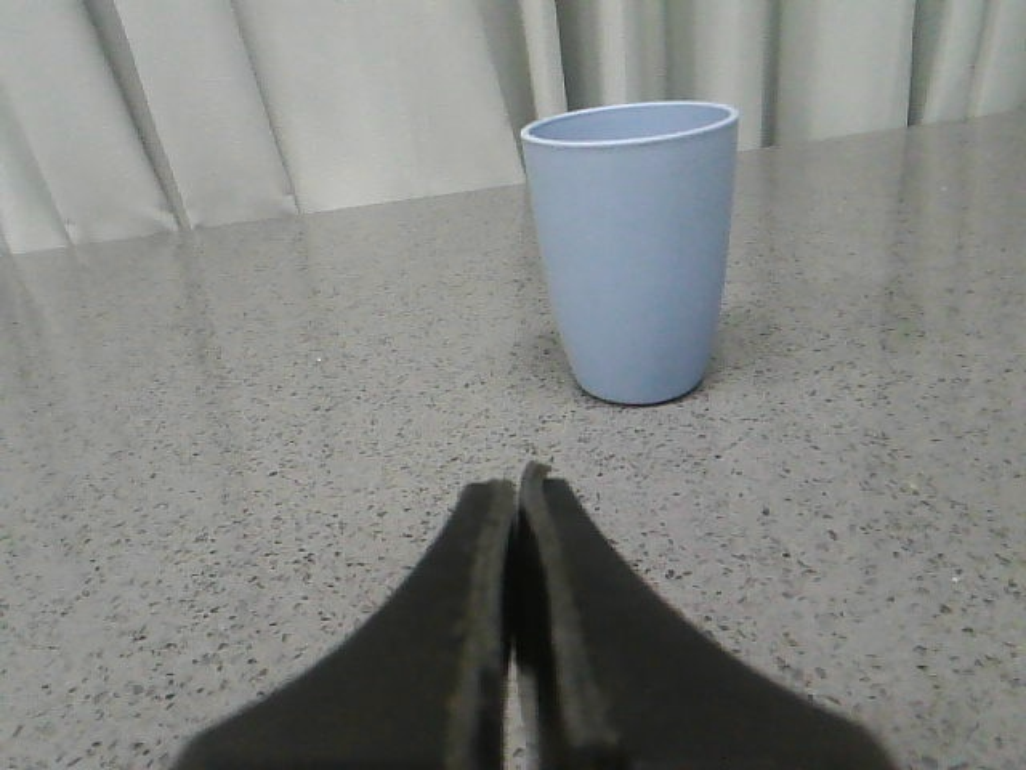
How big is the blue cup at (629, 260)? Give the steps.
Real span ≈ 12.3 cm
Edge pixels: (629, 103), (629, 405)
Apparent span = 405 - 103 = 302 px
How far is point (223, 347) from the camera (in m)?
0.418
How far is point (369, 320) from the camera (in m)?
0.430
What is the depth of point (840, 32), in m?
0.684
